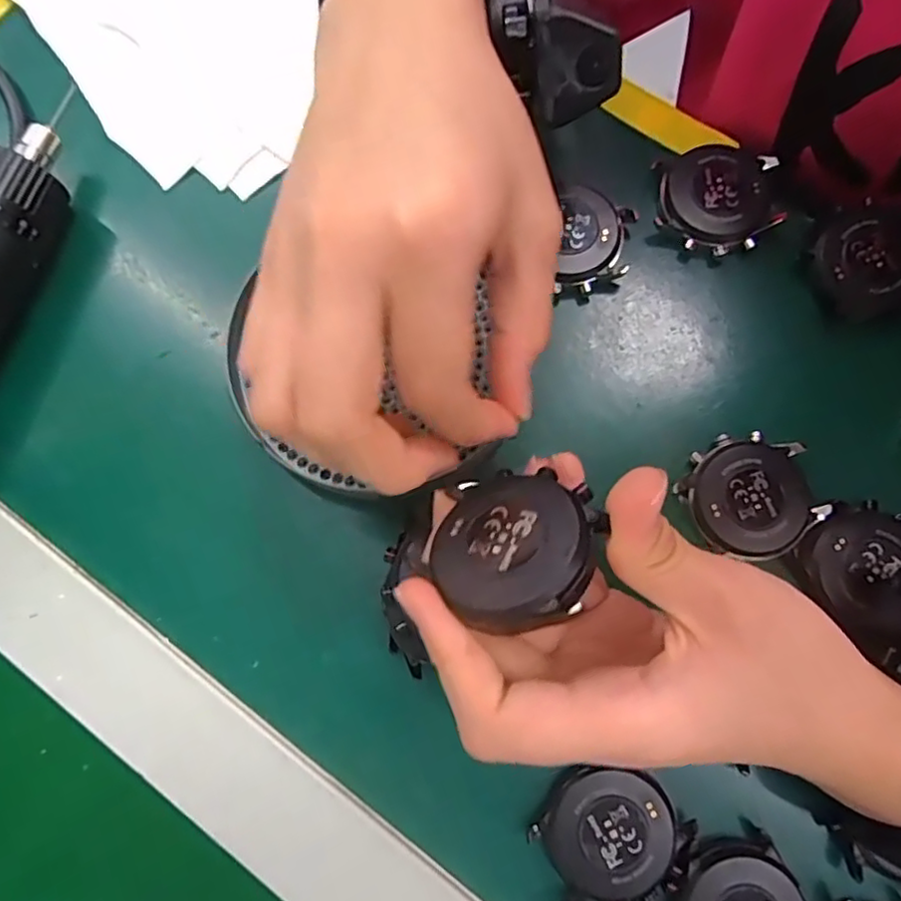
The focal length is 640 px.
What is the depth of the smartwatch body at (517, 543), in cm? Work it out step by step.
Edge pixels: (426, 561), (597, 561)
True size ≈ 4.6 cm
Size in pixels = 597 − 426 = 171 px
Depth = focal length × true size / size in pixels = 640 × 4.6 / 171 = 17.2 cm
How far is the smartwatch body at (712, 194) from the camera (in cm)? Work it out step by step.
Edge pixels: (657, 212), (786, 212)
True size ≈ 5.4 cm
Size in pixels = 786 − 657 = 129 px
Depth = focal length × true size / size in pixels = 640 × 5.4 / 129 = 26.8 cm
